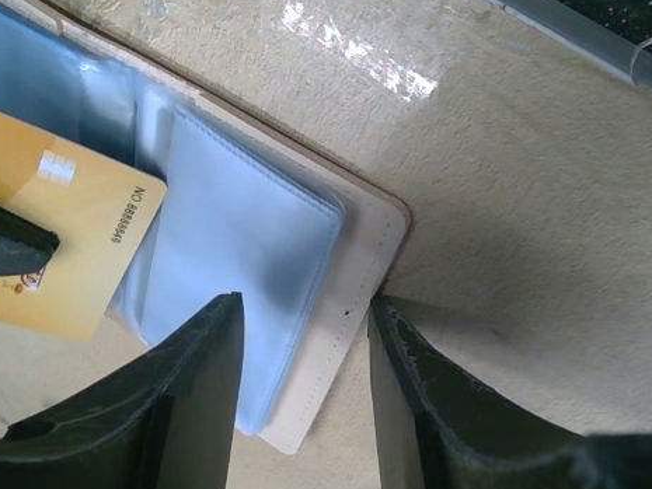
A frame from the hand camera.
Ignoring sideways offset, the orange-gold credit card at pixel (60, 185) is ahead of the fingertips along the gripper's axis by 0.032 metres.
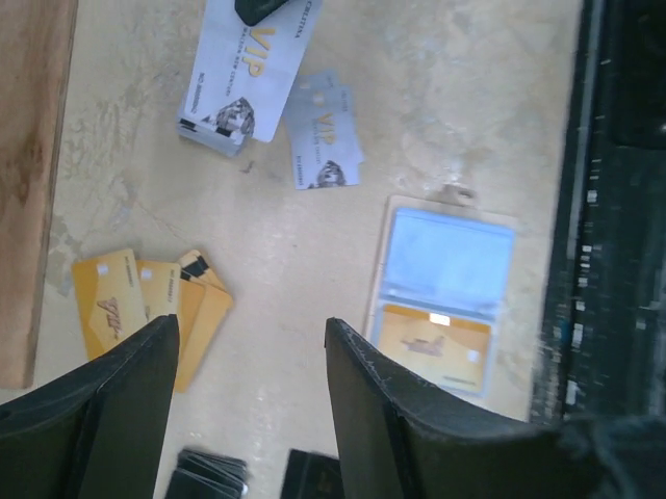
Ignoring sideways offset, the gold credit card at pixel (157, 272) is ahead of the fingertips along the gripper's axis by 0.142 metres.
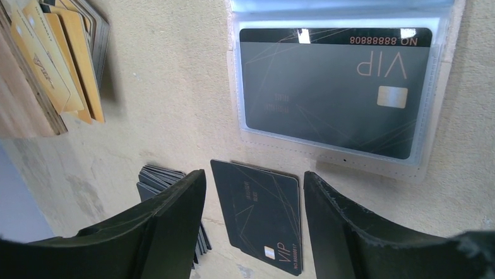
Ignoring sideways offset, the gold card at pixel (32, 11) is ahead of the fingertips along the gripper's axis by 0.124 metres.
